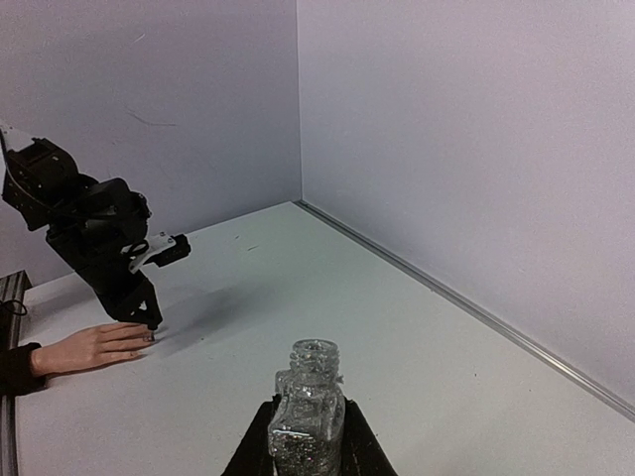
Operator: Between the point at column 552, row 238 and the point at column 118, row 85, what's closest to the camera?
Robot: the point at column 552, row 238
Operator: Say which is nearer to the lens: the point at column 124, row 230 or the point at column 426, row 407.
Robot: the point at column 124, row 230
Operator: what is distance of the point at column 523, row 38 to the camera
Robot: ~34.1 cm
Operator: Please tell me the depth of the point at column 297, row 200 as seen from the camera.
Robot: ~94.1 cm
Operator: Camera distance of the point at column 223, row 242?
Robot: ~73.3 cm
Operator: How long would a straight line from the point at column 223, row 242 to the point at column 297, row 200 be?
Robot: ~28.2 cm
